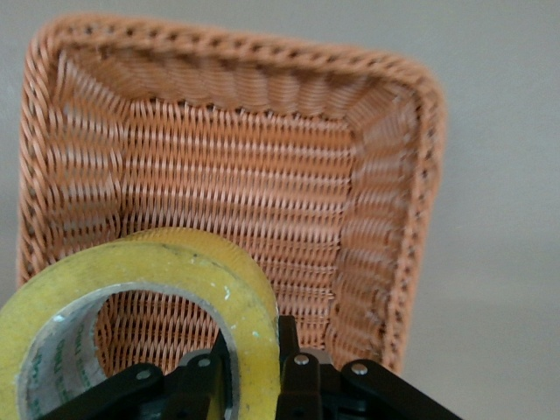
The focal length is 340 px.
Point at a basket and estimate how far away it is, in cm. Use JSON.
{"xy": [294, 149], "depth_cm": 25.2}
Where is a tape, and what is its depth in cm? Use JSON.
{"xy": [49, 363], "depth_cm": 12.6}
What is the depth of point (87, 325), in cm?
15.4
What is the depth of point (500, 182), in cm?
26.9
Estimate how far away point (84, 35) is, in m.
0.188
